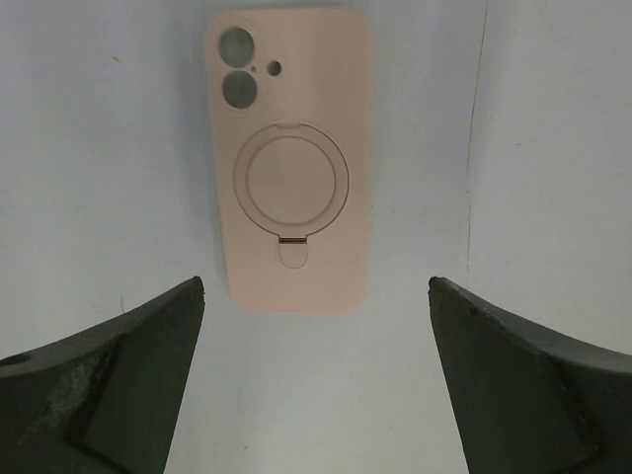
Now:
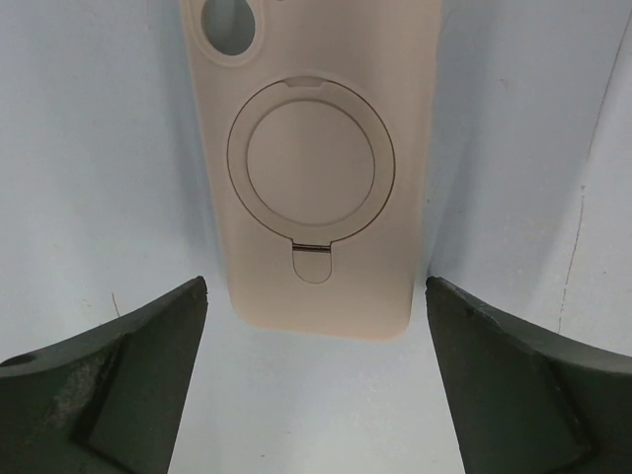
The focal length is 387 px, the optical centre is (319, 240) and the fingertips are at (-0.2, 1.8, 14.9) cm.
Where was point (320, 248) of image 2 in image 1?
[298, 240]
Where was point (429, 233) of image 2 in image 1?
[375, 228]
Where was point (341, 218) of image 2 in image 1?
[314, 217]
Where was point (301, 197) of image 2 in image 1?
[285, 202]
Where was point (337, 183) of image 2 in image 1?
[310, 192]
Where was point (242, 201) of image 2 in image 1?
[242, 208]
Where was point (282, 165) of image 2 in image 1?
[273, 181]
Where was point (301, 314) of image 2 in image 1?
[284, 295]
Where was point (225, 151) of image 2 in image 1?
[232, 172]
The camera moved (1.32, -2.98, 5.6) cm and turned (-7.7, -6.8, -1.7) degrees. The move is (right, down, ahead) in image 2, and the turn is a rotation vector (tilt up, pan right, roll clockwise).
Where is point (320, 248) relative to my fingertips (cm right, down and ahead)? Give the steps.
Same point in image 1: (298, 240)
Lens distortion: small
Corrected for the turn = (298, 240) rotated by (7.7, 6.8, 1.7) degrees = (345, 188)
Shift in y = 188 - 248 = -60 px
Pixels from centre = 188 - 240 = -52 px
Depth = (focal length * move down - pixels from centre * move ahead) / shift = (387 * (-2.98) - (-52) * 5.6) / (-60) = (-1153.26 - (-291.2)) / (-60) = -862.06 / (-60) = 14.4 cm
Right of the camera = (x - centre x) * depth / focal length = (320 - 319) * 14.4 / 387 = 0.0 cm
Down from the camera = (y - centre y) * depth / focal length = (248 - 240) * 14.4 / 387 = 0.3 cm
From the fingertips = (right, down, depth) - fingertips = (0.0, 0.3, 14.4) - (-0.2, 1.8, 14.9) = (0.2, -1.5, -0.5) cm
Between the fingers? maybe
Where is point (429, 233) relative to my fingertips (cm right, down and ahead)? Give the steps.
Same point in image 1: (375, 228)
Lens distortion: small
Corrected for the turn = (375, 228) rotated by (7.7, 6.8, 1.7) degrees = (425, 177)
Shift in y = 177 - 233 = -56 px
Pixels from centre = 177 - 240 = -63 px
Depth = (focal length * move down - pixels from centre * move ahead) / shift = (387 * (-2.98) - (-63) * 5.6) / (-56) = (-1153.26 - (-352.8)) / (-56) = -800.46 / (-56) = 14.3 cm
Right of the camera = (x - centre x) * depth / focal length = (429 - 319) * 14.3 / 387 = 4.1 cm
Down from the camera = (y - centre y) * depth / focal length = (233 - 240) * 14.3 / 387 = -0.3 cm
From the fingertips = (right, down, depth) - fingertips = (4.1, -0.3, 14.3) - (-0.2, 1.8, 14.9) = (4.3, -2.1, -0.6) cm
Between the fingers? no
